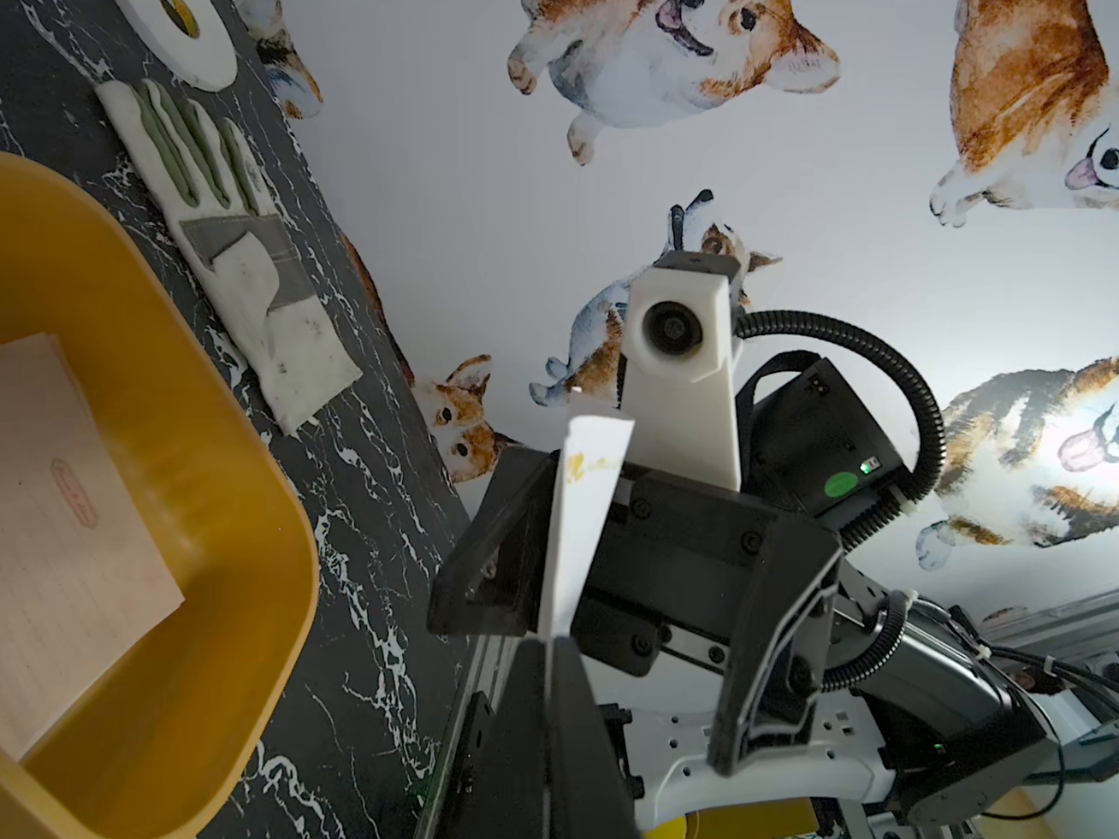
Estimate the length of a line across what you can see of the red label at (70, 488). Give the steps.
True size ≈ 3.1 cm
Opposite edges: (53, 460), (94, 526)
Apparent size = √((94 − 53)² + (526 − 460)²) = 78 px
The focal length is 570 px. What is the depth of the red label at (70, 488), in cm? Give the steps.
Depth = focal length × true size / apparent size = 570 × 3.1 / 78 = 22.7 cm
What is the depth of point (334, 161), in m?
0.673
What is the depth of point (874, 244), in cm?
64.1
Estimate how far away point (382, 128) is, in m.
0.662
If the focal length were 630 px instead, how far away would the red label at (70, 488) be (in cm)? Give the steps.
Depth = focal length × true size / apparent size = 630 × 3.1 / 78 = 25.0 cm
